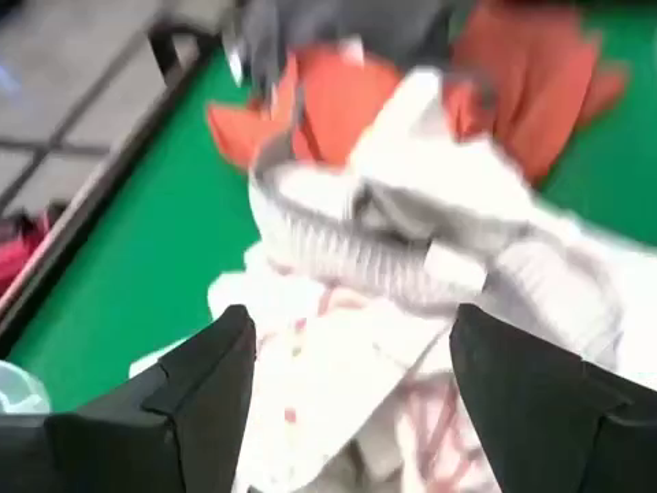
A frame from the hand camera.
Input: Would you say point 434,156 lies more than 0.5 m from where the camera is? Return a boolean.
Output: False
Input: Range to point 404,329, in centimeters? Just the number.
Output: 25.8
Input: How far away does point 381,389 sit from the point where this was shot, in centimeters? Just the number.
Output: 23.5
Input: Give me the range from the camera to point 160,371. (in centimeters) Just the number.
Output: 7.0
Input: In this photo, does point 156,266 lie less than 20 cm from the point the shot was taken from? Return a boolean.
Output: False
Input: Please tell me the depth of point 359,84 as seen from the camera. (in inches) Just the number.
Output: 15.0
